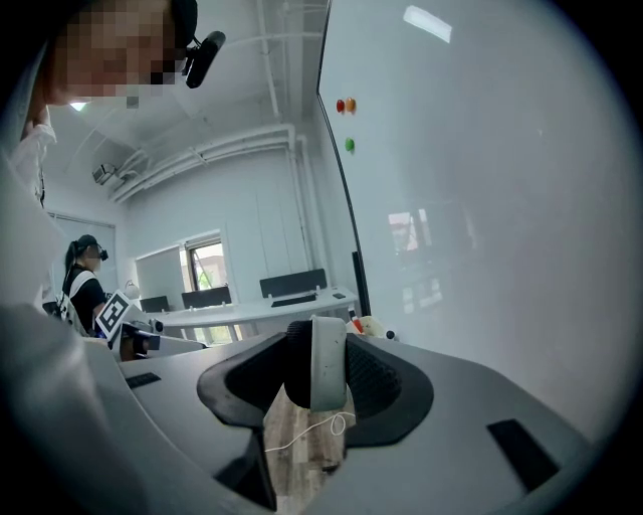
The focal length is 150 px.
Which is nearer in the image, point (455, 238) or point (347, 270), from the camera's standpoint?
point (455, 238)

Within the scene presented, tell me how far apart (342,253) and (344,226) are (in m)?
0.406

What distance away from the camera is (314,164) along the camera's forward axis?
6.416ft

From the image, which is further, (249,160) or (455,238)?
(249,160)

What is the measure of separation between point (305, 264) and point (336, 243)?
1.534 feet

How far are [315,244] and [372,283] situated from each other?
5.393 ft

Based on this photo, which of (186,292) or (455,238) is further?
(186,292)

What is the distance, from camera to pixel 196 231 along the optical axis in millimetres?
1804

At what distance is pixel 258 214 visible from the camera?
6.197ft

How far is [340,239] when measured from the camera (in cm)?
193.7

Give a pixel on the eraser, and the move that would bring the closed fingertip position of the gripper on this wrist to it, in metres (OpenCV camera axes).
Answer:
[319, 362], offset (0.007, 0.011, -0.023)

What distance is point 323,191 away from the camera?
195.7cm

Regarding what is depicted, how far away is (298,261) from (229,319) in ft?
3.431

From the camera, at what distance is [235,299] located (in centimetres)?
179.6

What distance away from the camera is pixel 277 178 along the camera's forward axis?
6.272 ft

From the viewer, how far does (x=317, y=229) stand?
190.8cm

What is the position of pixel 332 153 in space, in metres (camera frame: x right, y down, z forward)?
(0.145, -1.201, 1.520)

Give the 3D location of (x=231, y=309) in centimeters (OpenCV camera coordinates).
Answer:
(-100.3, 57.8, 154.6)
